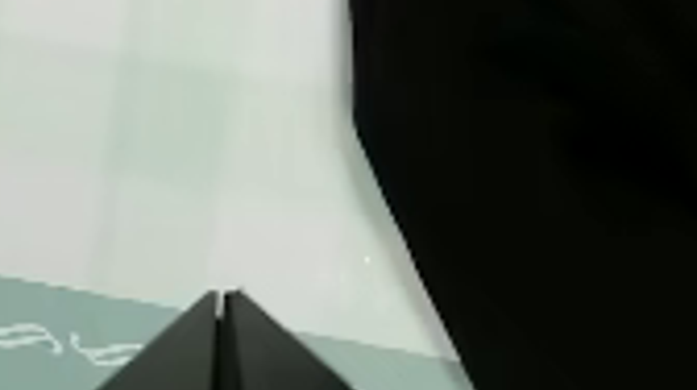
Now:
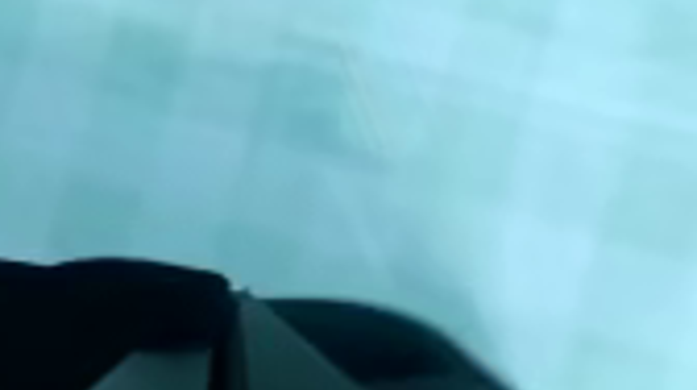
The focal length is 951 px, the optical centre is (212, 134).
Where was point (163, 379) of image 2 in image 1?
on the gripper
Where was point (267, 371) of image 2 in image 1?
on the gripper
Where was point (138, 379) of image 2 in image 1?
on the gripper
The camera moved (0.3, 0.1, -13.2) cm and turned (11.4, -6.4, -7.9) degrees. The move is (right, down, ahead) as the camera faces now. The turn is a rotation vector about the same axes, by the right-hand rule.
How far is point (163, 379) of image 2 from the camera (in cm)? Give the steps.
In image 1: it moves with the camera, so can't triangulate
Depth by eye ≈ 14.7 cm
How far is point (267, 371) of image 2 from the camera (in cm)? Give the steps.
In image 1: it moves with the camera, so can't triangulate
Depth by eye ≈ 15.2 cm
